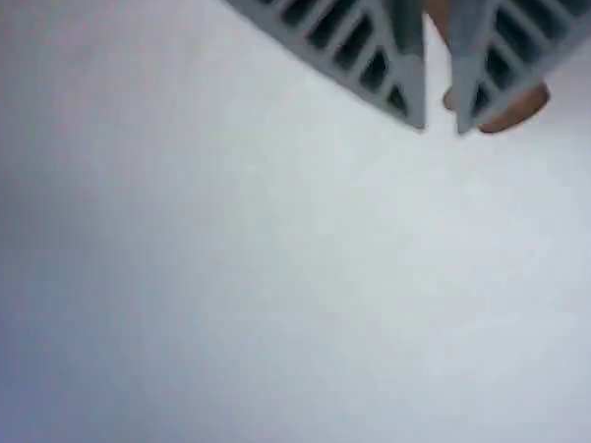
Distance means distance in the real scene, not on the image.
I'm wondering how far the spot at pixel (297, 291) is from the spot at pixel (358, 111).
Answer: 4 inches.
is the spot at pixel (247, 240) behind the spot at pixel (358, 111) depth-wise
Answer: No.
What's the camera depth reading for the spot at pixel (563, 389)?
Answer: 7 inches.
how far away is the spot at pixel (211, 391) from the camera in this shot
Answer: 6 inches.
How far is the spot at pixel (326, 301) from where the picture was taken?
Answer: 7 inches.
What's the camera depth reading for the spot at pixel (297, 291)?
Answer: 7 inches.
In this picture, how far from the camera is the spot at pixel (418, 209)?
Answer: 8 inches.
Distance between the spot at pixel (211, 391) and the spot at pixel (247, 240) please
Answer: 2 inches.
